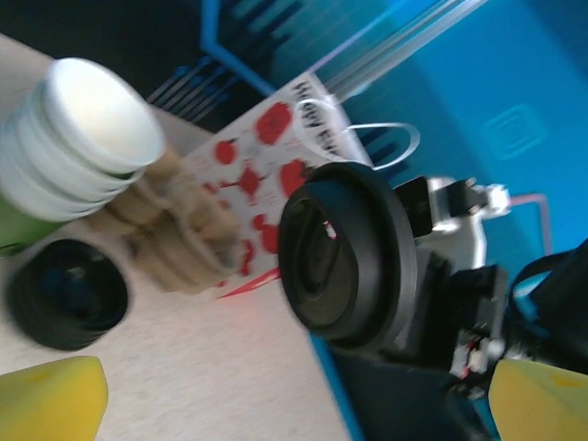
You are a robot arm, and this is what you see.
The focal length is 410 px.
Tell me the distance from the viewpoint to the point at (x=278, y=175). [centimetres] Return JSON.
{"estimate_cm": 54.0}
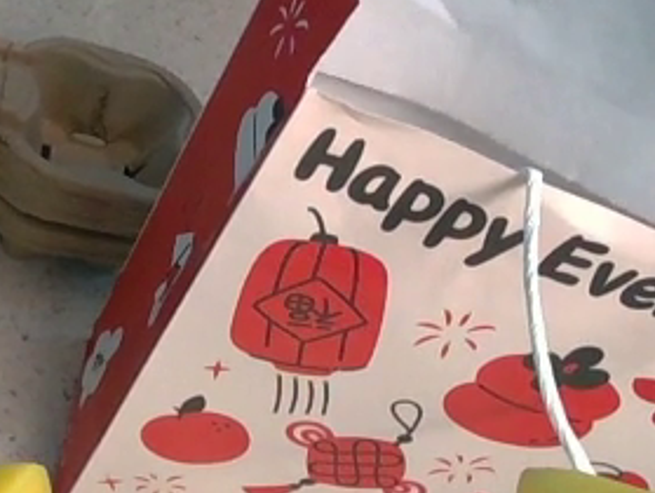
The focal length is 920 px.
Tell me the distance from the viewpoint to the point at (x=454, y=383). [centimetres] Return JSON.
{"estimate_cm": 30.1}
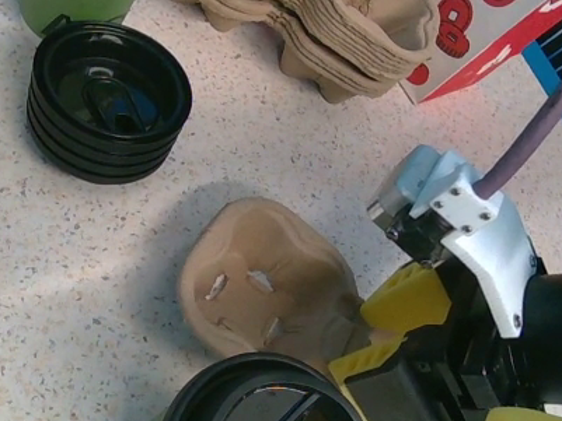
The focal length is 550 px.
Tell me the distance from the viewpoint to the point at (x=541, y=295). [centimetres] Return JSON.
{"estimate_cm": 23.8}
